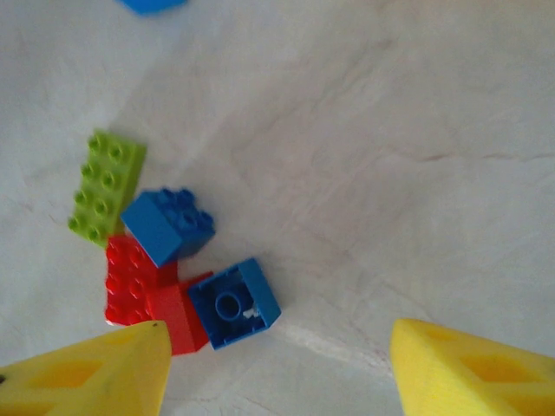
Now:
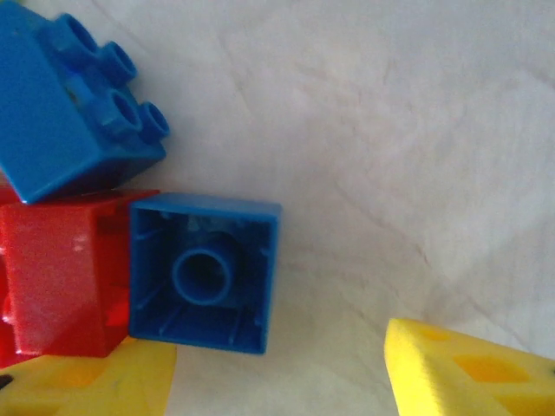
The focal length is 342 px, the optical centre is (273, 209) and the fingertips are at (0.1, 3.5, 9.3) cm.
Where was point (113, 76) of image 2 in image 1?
[183, 203]
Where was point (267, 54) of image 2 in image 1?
[253, 160]
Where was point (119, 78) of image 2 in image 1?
[186, 203]
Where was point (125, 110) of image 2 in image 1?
[188, 219]
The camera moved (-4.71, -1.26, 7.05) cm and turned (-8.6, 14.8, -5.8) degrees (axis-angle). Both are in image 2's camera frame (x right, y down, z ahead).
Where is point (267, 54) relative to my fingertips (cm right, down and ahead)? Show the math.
In image 1: (253, 160)
Lens distortion: small
With the camera's turn undone = (253, 160) rotated by (8.6, -14.8, 5.8) degrees = (167, 95)
Parallax in x = 167 - 267 = -100 px
Pixels from centre = 167 - 273 = -106 px
Depth = (focal length * move right - pixels from centre * move ahead) / parallax = (342 * (-4.71) - (-106) * 7.05) / (-100) = (-1610.82 - (-747.3)) / (-100) = -863.52 / (-100) = 8.6 cm
Right of the camera = (x - centre x) * depth / focal length = (267 - 273) * 8.6 / 342 = -0.2 cm
Down from the camera = (y - centre y) * depth / focal length = (54 - 209) * 8.6 / 342 = -3.9 cm
From the fingertips = (right, down, depth) - fingertips = (-0.2, -3.9, 8.6) - (0.1, 3.5, 9.3) = (-0.3, -7.4, -0.7) cm
Would closing now pinch that exact spot? no
